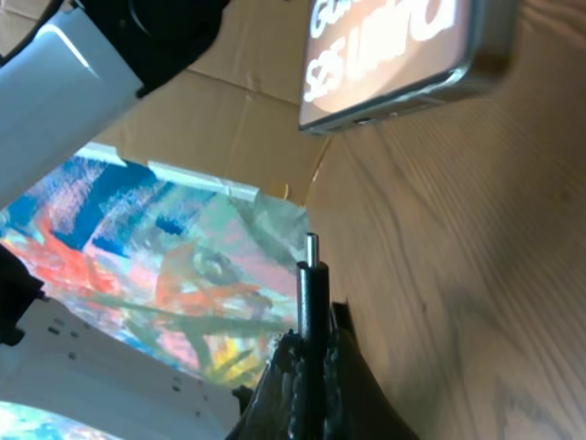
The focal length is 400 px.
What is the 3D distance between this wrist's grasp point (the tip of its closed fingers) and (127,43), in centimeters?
18.3

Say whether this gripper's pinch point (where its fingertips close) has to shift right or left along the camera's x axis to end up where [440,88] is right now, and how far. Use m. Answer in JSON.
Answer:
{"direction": "right", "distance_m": 0.020}

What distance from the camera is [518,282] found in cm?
28.7

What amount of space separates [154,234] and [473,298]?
2.535 feet

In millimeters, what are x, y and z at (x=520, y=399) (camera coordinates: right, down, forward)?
(155, 121, 263)

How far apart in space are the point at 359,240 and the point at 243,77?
1.254ft

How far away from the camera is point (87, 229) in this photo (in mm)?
919

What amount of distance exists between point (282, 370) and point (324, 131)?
63 millimetres

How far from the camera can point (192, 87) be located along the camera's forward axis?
734 mm

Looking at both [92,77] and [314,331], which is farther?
[92,77]

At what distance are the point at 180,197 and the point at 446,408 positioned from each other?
701 mm

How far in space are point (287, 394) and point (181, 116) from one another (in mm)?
763

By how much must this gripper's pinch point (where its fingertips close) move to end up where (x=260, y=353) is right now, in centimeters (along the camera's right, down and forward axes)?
(-9.8, 36.1, 108.2)

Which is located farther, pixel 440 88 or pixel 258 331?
pixel 258 331

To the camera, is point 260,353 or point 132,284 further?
point 260,353

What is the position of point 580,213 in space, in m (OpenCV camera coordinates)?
(0.188, -0.004, 0.252)

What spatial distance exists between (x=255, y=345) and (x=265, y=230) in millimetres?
406

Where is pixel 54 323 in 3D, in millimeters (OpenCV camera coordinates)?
(-173, 75, 290)

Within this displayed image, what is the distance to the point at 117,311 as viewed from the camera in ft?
3.502

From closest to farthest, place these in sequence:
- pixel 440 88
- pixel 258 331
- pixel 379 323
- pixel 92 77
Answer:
pixel 440 88, pixel 92 77, pixel 379 323, pixel 258 331

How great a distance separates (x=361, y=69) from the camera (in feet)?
0.276

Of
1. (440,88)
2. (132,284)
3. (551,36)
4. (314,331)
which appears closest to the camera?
(440,88)

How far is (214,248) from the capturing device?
0.967 metres

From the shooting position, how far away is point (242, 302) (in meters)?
1.073

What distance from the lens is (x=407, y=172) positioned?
0.478 metres

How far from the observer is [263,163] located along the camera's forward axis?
832 mm

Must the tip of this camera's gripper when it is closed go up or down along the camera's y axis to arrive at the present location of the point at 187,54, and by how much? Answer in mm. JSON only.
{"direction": "up", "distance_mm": 122}
